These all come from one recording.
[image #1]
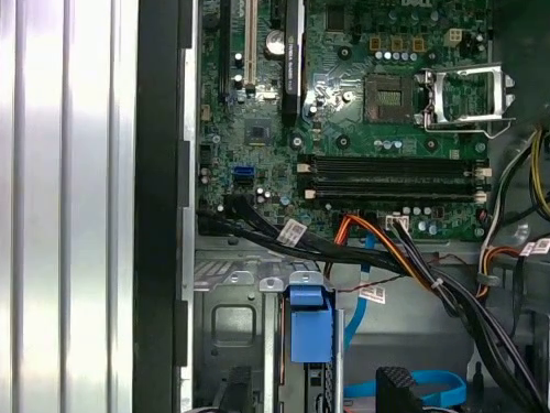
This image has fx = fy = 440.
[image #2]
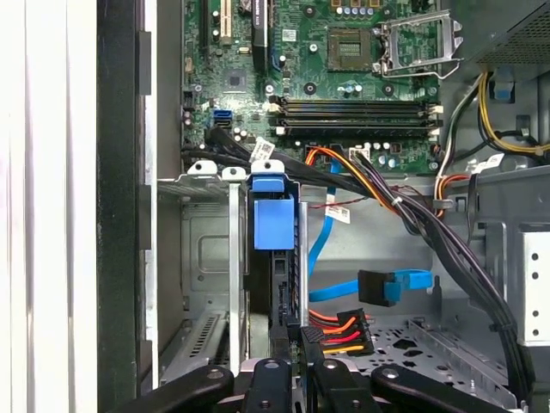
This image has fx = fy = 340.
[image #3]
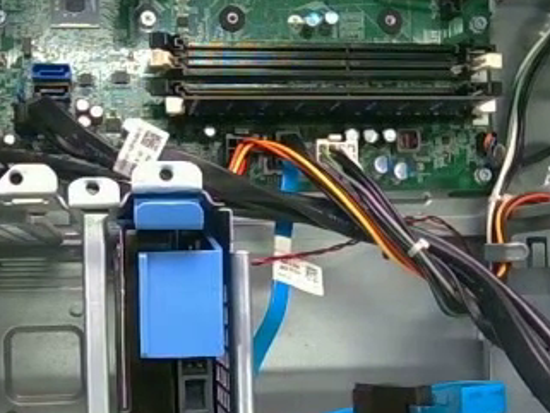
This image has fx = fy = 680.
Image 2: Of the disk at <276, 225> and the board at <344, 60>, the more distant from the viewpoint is the board.
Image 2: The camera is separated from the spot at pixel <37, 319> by 33.2 centimeters.
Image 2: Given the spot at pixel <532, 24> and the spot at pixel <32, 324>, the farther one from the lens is the spot at pixel <32, 324>.
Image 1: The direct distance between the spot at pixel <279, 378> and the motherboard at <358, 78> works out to 25.4 centimeters.
